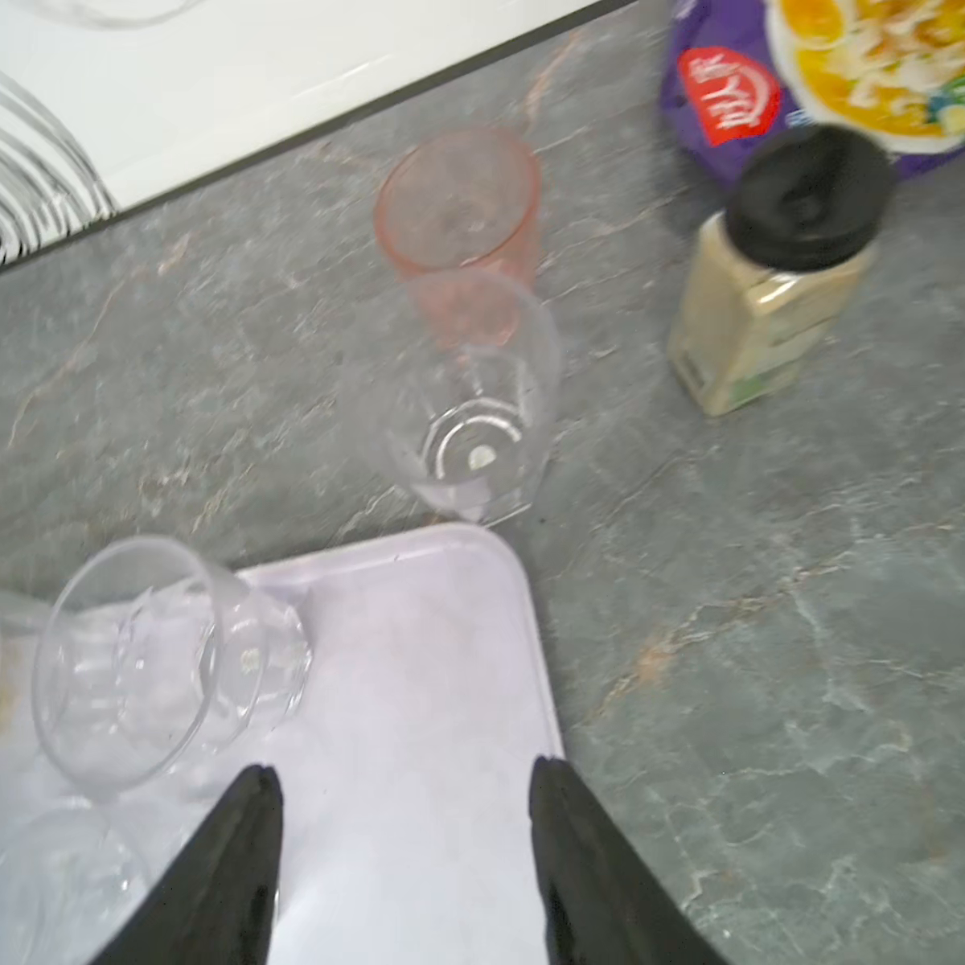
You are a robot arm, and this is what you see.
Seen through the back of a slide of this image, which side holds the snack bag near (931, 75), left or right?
left
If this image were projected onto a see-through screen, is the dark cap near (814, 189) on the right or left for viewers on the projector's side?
right
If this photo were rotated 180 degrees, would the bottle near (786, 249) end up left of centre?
yes
